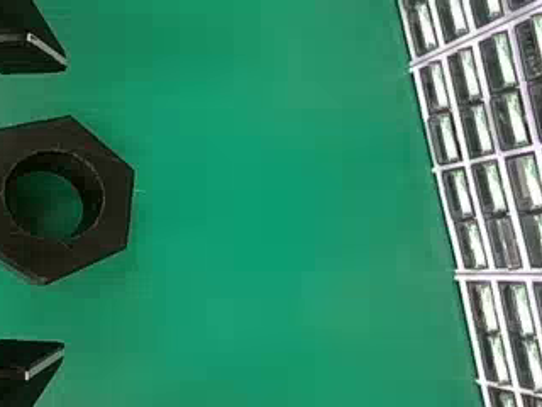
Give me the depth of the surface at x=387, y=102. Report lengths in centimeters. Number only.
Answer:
53.5
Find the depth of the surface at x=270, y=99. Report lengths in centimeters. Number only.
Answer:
38.1
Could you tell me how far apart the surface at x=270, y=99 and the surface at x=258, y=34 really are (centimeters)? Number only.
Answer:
7.0
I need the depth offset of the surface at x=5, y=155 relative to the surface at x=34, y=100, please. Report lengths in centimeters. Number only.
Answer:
-5.5
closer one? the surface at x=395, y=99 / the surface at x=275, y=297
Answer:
surface at x=275, y=297
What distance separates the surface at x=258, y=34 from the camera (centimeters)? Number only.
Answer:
38.3
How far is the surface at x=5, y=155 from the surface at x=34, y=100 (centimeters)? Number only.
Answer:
7.4
